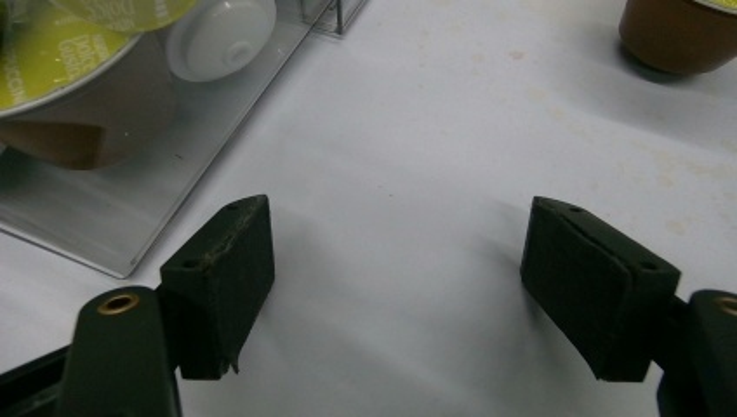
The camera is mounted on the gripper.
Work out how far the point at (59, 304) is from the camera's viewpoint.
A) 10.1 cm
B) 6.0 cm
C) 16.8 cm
A) 10.1 cm
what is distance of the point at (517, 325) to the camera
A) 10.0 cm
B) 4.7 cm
A) 10.0 cm
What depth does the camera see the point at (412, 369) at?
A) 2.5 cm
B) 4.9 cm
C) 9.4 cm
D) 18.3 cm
C) 9.4 cm
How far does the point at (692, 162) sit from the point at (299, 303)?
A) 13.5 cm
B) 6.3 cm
A) 13.5 cm
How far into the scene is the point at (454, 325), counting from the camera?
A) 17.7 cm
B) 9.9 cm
B) 9.9 cm
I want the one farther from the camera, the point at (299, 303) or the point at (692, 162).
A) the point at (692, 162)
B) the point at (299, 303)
A) the point at (692, 162)
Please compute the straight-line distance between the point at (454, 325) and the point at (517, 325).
1.7 cm
